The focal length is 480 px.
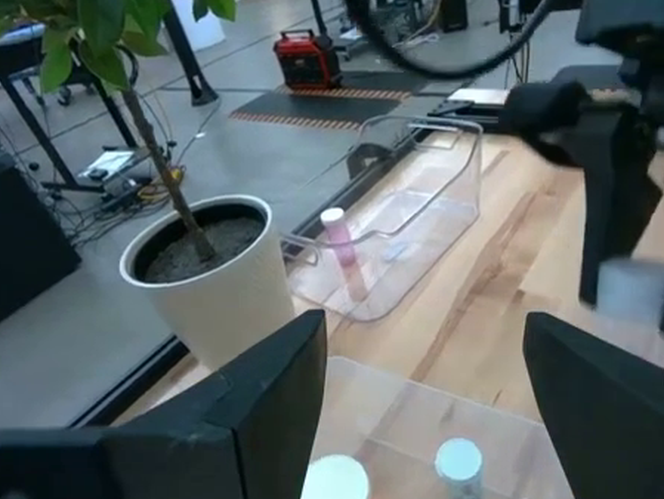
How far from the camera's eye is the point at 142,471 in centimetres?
4.2

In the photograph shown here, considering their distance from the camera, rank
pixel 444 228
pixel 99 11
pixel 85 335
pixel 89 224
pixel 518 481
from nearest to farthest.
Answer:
pixel 99 11, pixel 518 481, pixel 444 228, pixel 85 335, pixel 89 224

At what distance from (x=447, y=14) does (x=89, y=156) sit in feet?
10.581

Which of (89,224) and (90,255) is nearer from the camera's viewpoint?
(90,255)

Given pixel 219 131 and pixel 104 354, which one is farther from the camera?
pixel 219 131

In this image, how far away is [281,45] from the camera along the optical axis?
12.864 ft

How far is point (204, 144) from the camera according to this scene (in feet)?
11.807

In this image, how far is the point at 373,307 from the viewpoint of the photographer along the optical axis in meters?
0.494

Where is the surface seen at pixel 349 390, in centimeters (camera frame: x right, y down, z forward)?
(1.6, 12.2, 41.9)

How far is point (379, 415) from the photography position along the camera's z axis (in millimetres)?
390

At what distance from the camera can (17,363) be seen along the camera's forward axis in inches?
82.44

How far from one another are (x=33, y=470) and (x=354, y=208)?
2.074ft

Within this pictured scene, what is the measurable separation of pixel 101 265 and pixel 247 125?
163.8 centimetres

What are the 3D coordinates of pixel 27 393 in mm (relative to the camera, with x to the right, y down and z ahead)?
(-1144, 543, 1932)

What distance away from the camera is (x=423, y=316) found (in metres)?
0.464

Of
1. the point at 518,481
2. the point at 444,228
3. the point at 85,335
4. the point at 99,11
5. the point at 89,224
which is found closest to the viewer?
the point at 99,11

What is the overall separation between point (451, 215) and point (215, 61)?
5135 mm

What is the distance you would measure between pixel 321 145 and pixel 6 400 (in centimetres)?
203.2

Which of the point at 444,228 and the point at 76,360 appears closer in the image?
the point at 444,228

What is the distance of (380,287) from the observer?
0.514 m

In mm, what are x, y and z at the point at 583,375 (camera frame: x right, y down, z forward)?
(42, 21, 76)

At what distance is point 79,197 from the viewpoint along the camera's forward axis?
3258mm

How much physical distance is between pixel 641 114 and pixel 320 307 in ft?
1.231
